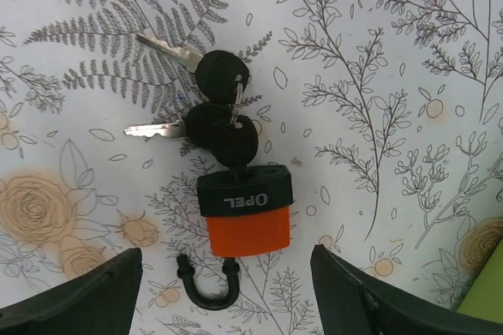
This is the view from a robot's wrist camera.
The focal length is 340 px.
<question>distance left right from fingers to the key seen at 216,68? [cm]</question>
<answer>left: 0.5</answer>
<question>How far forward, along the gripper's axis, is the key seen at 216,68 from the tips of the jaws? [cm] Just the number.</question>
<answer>6.8</answer>
